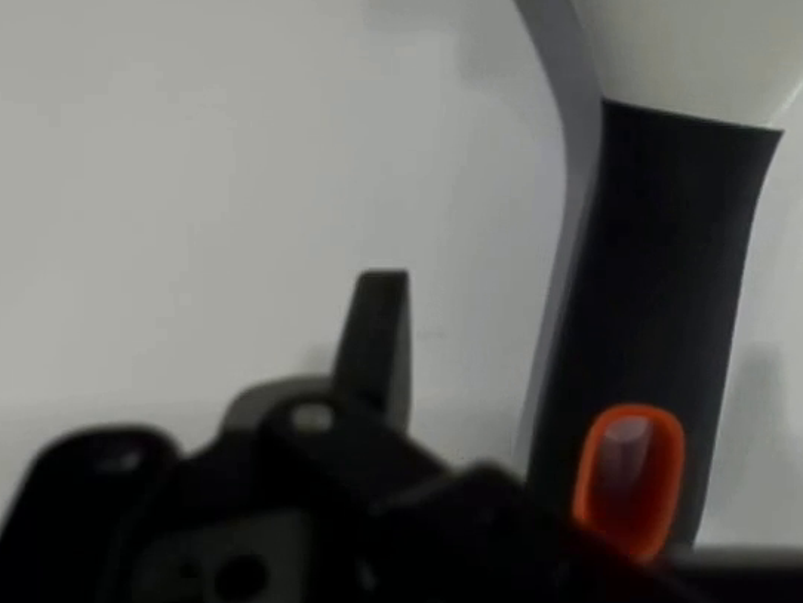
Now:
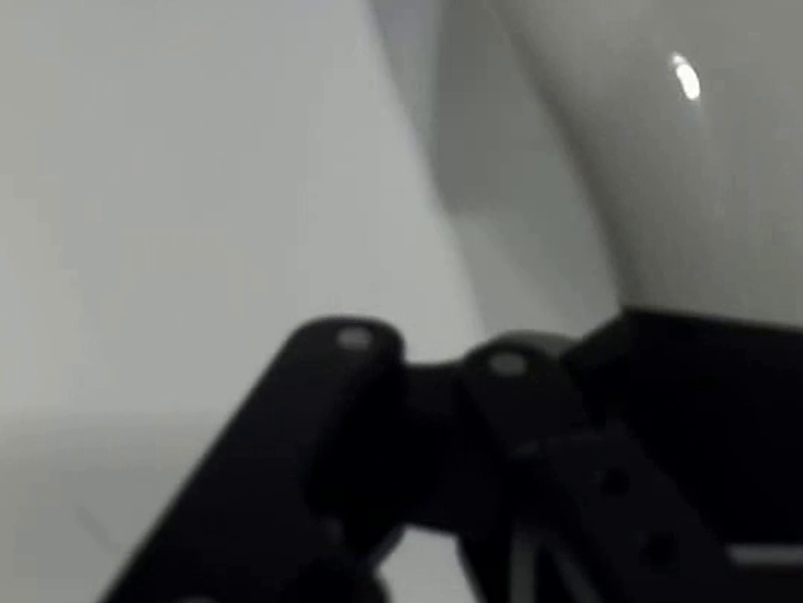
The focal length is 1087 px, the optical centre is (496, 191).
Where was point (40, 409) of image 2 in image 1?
[135, 386]
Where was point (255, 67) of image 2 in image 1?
[301, 93]
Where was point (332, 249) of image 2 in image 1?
[372, 241]
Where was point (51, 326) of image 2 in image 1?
[140, 317]
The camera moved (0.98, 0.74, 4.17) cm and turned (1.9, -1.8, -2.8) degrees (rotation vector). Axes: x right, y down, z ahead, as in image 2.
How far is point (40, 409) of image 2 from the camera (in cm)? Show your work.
Match in image 1: (135, 386)
Lens distortion: small
With the camera's turn undone = (135, 386) rotated by (-1.9, 1.8, 2.8) degrees = (161, 404)
Shift in x = 161 − 40 = 121 px
Pixels from centre = 161 − 496 = -335 px
Depth = (focal length × move right − pixels from centre × move ahead) ÷ shift = (1087 × 0.98 − (-335) × 4.17) ÷ 121 = (1065.26 − (-1396.95)) ÷ 121 = 2462.21 ÷ 121 = 20.3 cm
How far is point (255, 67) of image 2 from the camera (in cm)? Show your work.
Match in image 1: (301, 93)
Lens distortion: small
With the camera's turn undone = (301, 93) rotated by (-1.9, 1.8, 2.8) degrees = (341, 121)
Shift in x = 341 − 255 = 86 px
Pixels from centre = 341 − 496 = -155 px
Depth = (focal length × move right − pixels from centre × move ahead) ÷ shift = (1087 × 0.98 − (-155) × 4.17) ÷ 86 = (1065.26 − (-646.35)) ÷ 86 = 1711.61 ÷ 86 = 19.9 cm
